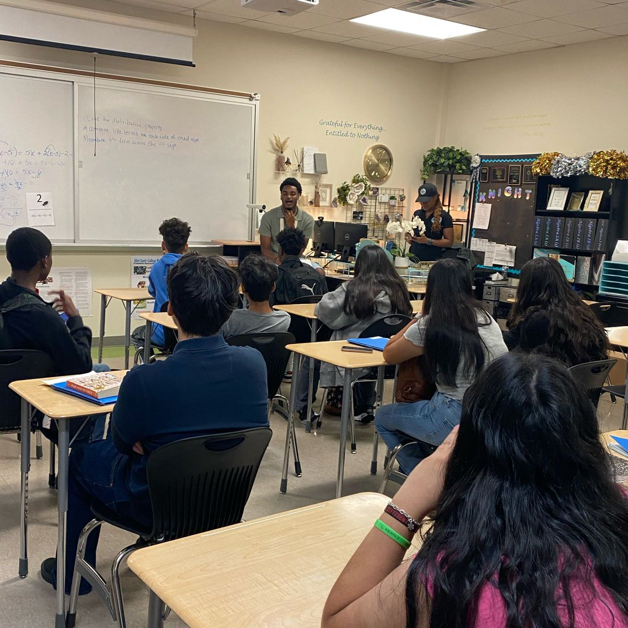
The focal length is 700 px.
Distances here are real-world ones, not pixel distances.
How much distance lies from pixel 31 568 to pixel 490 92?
7.03 meters

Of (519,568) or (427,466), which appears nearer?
(519,568)

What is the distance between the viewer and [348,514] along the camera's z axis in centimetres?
161

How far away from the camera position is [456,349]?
279 cm

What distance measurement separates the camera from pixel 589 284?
22.3 feet

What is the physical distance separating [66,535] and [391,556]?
1587mm

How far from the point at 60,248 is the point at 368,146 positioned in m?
3.62

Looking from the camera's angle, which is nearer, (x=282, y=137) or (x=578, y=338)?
(x=578, y=338)

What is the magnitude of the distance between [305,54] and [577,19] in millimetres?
2682

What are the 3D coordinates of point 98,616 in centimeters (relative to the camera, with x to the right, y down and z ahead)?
(-72, 101, 234)

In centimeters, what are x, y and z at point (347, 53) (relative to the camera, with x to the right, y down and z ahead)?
(37, -283, 763)

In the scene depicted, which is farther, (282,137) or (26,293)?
(282,137)

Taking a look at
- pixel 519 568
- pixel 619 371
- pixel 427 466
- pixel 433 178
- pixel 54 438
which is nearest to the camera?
pixel 519 568

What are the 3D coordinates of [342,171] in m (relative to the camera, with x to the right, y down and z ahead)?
(0.32, -1.58, 7.82)

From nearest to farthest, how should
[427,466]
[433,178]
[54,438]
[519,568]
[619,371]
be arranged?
[519,568] → [427,466] → [54,438] → [619,371] → [433,178]

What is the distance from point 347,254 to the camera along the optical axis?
6.50 metres

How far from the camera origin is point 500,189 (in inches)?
302

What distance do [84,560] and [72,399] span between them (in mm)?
511

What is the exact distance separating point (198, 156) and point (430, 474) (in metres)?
6.12

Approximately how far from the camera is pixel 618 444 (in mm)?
2057

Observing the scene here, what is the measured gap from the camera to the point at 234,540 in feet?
4.70

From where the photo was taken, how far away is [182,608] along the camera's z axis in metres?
1.17

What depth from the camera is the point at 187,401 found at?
1.91 meters
